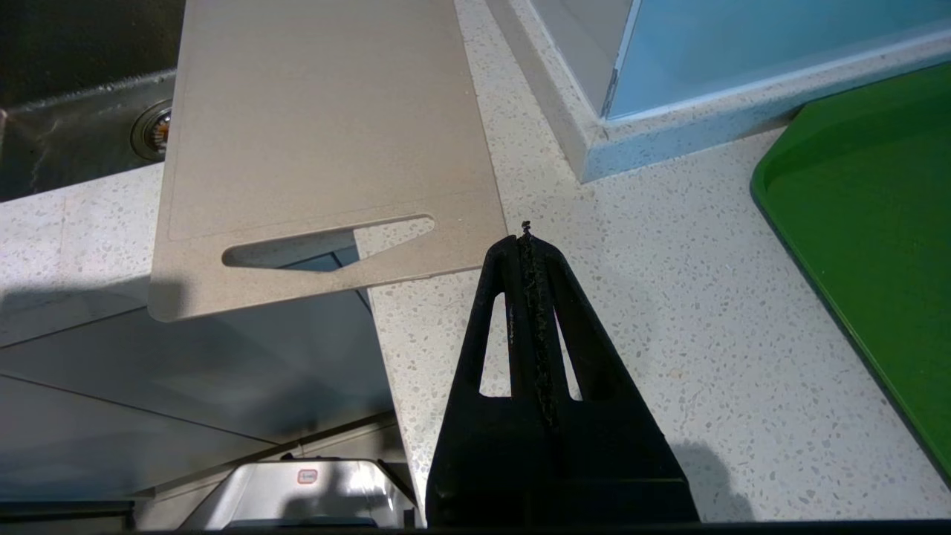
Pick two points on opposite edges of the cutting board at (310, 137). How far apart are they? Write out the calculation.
True span ≈ 24.6 cm
Edges: (166, 163), (478, 109)
Apparent span = √((478 - 166)² + (163 - 109)²) = 317 px
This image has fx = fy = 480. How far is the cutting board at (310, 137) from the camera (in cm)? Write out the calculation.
Distance from the camera = focal length × true span / apparent span = 480 × 24.6 / 317 = 37.2 cm
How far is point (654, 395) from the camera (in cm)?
28.3
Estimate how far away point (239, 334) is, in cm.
45.2
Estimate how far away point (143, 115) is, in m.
0.687
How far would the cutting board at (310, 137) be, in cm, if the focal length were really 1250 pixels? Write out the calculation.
Distance from the camera = focal length × true span / apparent span = 1250 × 24.6 / 317 = 97.0 cm
